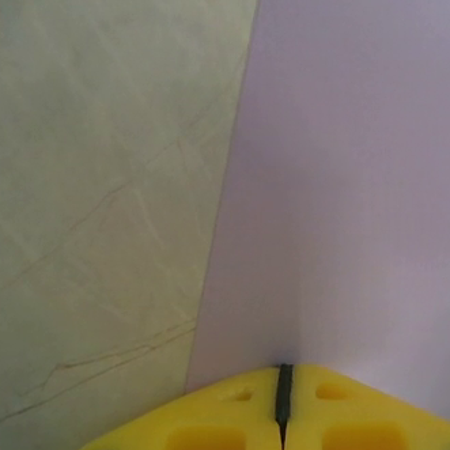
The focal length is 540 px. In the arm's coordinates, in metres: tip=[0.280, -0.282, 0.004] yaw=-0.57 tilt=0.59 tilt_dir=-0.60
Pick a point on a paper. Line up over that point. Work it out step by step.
Paper: at (434, 136)
Where the gripper would land: (281, 394)
Gap right in the picture ~ 0.029 m
Gap up in the picture ~ 0.042 m
Picture right, in the arm's axes = (cos(yaw), sin(yaw)) = (cos(-0.57), sin(-0.57)) = (0.842, -0.540)
Picture up, in the arm's axes = (-sin(yaw), cos(yaw)) = (0.540, 0.842)
Move = gap right * picture right + gap up * picture up = 0.029 * (0.842, -0.540) + 0.042 * (0.540, 0.842) = (0.047, 0.020) m
Target = tip + move = (0.280, -0.282) + (0.047, 0.020) = (0.327, -0.262) m
Length of the move = sqrt(0.047**2 + 0.020**2) = 0.051 m
Lined up already (within 0.02 m)? 0.051 >= 0.02, so no
